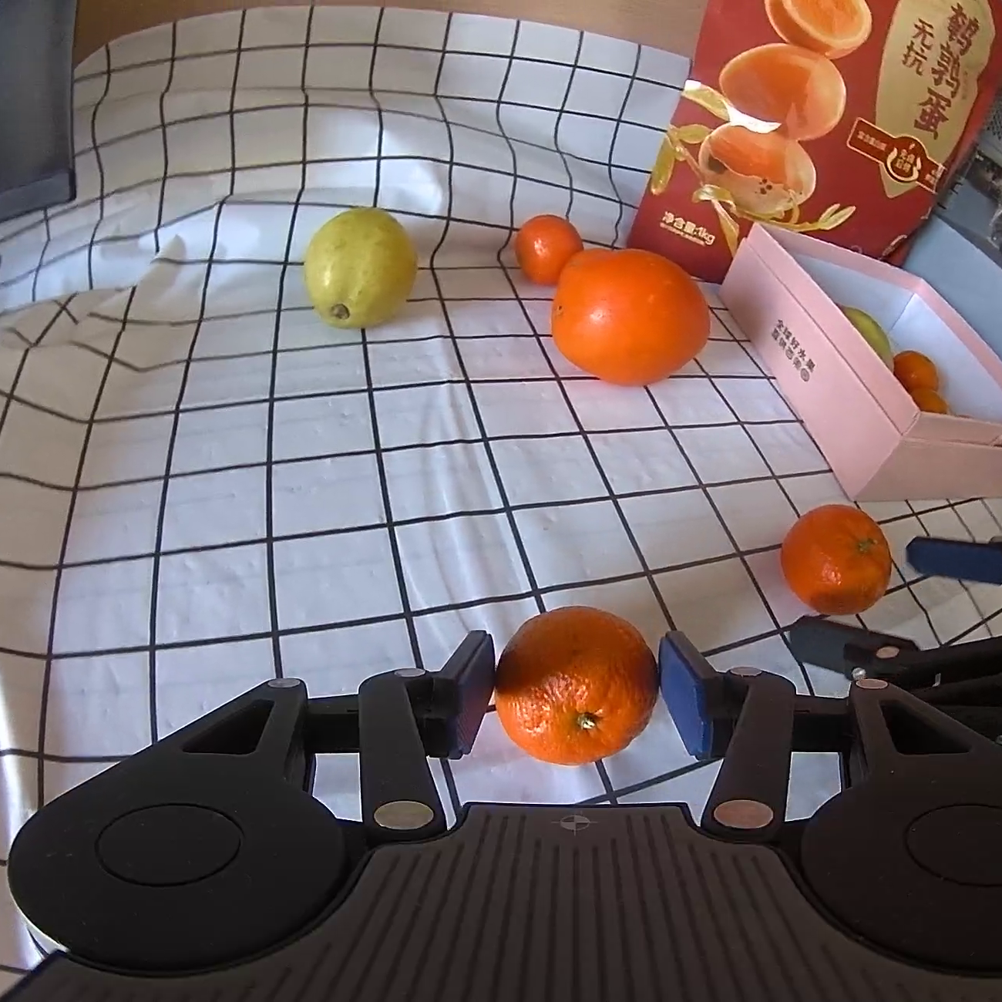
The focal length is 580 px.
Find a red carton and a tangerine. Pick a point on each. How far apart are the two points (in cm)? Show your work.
Red carton: at (825, 132), depth ≈ 30.9 cm
Tangerine: at (575, 687), depth ≈ 12.9 cm
Offset across the image ≈ 34.9 cm
Depth offset = 30.9 - 12.9 = 18.0 cm
Total distance = √(offset across the image² + depth offset²) = √(34.9² + 18.0²) = 39.3 cm
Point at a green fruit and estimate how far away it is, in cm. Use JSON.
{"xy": [872, 336], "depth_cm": 29.8}
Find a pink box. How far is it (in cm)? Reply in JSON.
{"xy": [825, 363], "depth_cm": 30.0}
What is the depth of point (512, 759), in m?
0.17
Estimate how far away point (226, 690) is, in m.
0.16
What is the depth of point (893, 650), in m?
0.16
